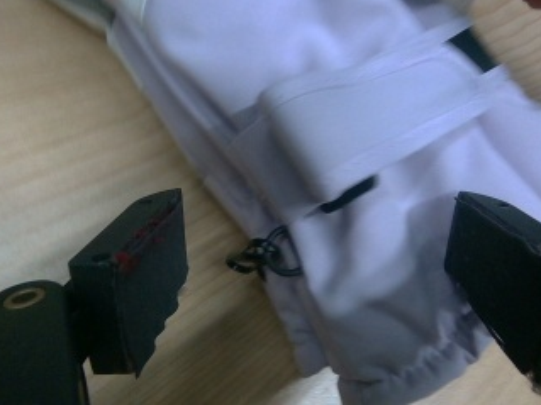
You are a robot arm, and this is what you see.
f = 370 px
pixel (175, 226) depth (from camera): 8.8 centimeters
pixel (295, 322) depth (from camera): 10.0 centimeters
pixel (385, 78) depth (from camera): 9.7 centimeters
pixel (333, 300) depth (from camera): 8.9 centimeters
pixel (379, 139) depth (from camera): 8.8 centimeters
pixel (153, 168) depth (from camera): 13.7 centimeters
